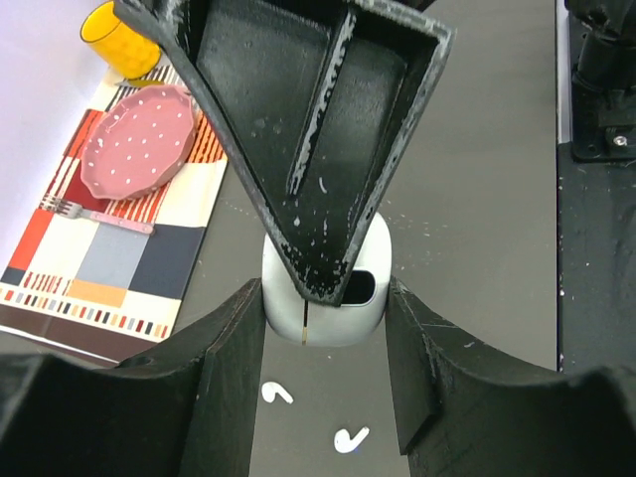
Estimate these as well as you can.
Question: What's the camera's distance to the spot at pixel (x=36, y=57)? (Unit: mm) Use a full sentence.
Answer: The distance from the camera to the spot at pixel (x=36, y=57) is 614mm.

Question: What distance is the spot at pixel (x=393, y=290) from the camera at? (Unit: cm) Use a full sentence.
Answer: From the viewpoint of this photo, the spot at pixel (x=393, y=290) is 13.2cm away.

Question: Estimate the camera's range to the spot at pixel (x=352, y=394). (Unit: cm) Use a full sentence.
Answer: In this image, the depth of the spot at pixel (x=352, y=394) is roughly 35.2cm.

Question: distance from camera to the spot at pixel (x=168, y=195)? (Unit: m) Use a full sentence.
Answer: Seen from the camera, the spot at pixel (x=168, y=195) lies at a depth of 0.522m.

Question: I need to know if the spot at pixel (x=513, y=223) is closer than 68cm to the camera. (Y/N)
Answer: Y.

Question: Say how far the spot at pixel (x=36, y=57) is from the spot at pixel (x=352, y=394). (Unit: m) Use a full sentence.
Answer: Between the spot at pixel (x=36, y=57) and the spot at pixel (x=352, y=394), the distance is 0.701m.

